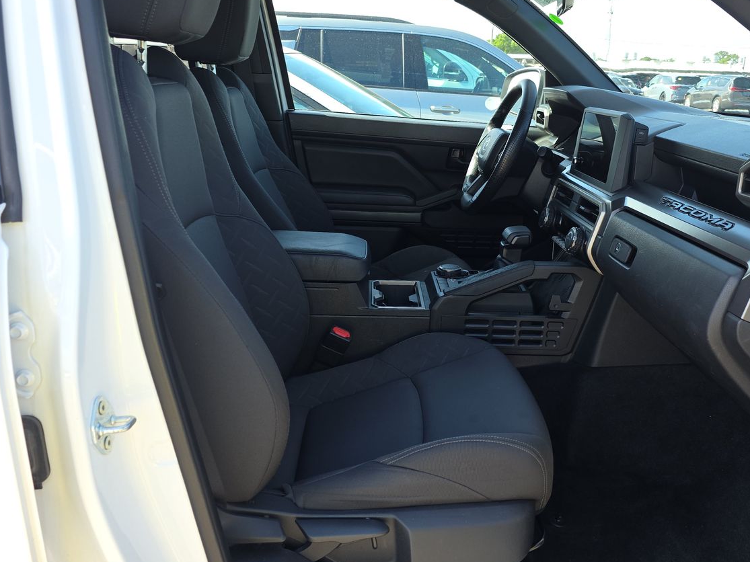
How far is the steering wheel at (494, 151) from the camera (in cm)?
191.7
